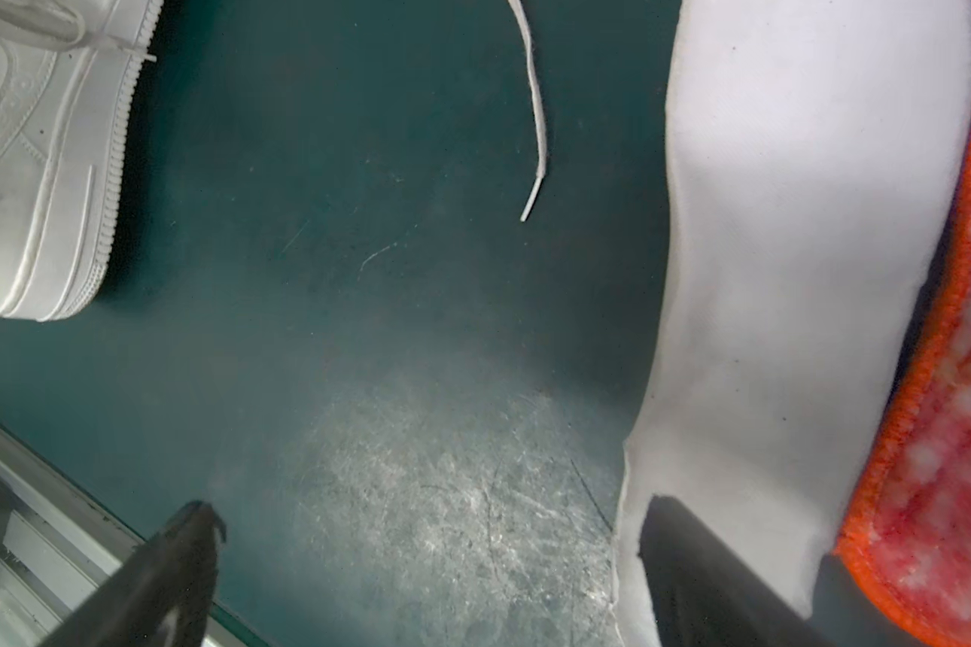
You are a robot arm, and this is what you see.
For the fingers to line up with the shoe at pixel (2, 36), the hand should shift 19.8 centimeters left.
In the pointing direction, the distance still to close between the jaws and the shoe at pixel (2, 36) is 19.4 centimeters.
